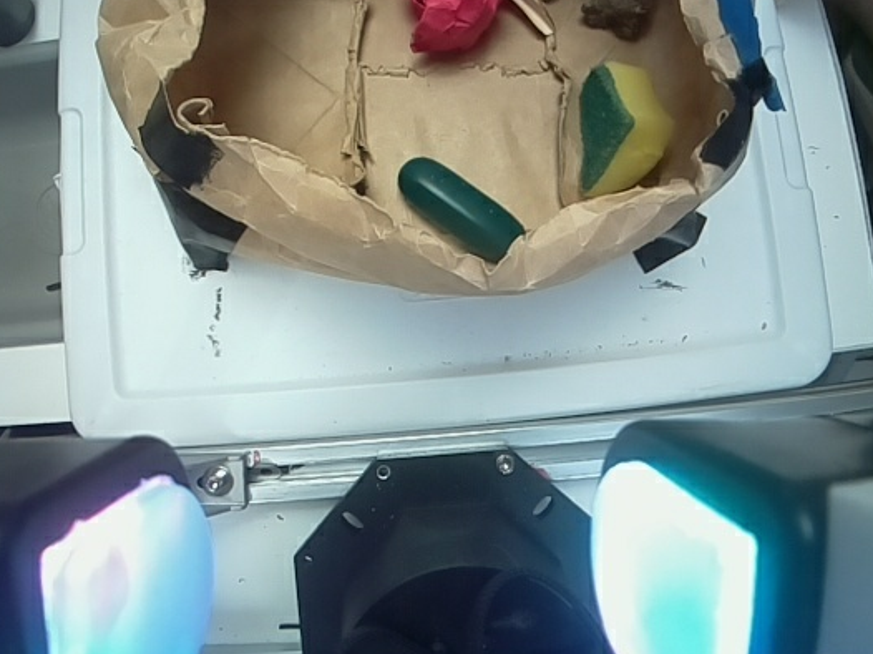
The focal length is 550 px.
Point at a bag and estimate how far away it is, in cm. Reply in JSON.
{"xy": [273, 92], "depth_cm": 30.3}
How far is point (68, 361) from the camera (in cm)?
29.9
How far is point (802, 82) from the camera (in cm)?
30.1
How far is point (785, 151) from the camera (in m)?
0.297
